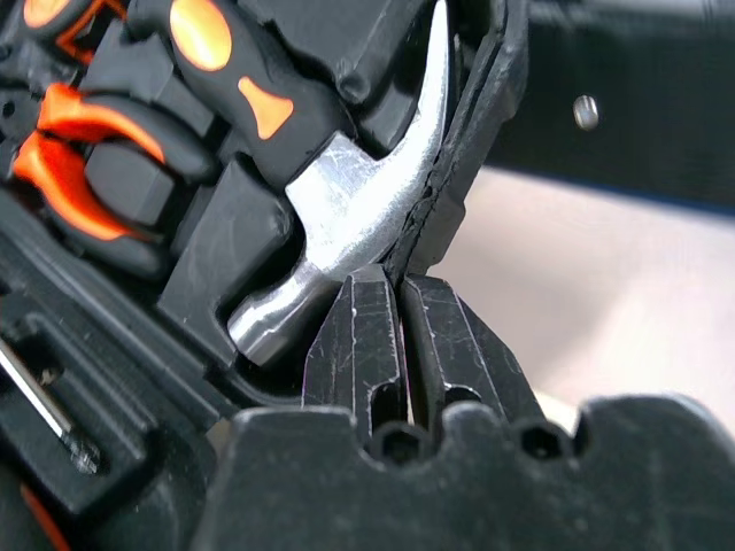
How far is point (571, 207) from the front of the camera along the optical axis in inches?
10.70

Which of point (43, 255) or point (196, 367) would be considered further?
point (43, 255)

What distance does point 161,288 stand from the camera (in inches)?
4.46

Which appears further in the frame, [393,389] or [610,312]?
[610,312]

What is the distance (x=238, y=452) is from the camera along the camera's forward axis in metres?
0.04

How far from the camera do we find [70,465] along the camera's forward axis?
7.9 centimetres

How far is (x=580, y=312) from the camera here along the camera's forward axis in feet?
0.64

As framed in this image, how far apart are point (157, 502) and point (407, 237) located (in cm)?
6.8

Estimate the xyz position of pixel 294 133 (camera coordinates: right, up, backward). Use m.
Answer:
(-0.015, 0.029, -0.094)

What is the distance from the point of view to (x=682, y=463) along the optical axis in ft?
0.11

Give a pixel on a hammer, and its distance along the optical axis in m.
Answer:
(349,218), 0.091 m

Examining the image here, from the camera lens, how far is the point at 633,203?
0.27m

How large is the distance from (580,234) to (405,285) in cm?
19.8

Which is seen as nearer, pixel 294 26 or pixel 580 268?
pixel 294 26

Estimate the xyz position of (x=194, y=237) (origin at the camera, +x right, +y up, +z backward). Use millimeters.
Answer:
(-39, 8, -103)

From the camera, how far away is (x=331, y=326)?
0.07m

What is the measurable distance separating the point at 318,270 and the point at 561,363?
120 mm

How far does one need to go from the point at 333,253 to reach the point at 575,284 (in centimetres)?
16.0
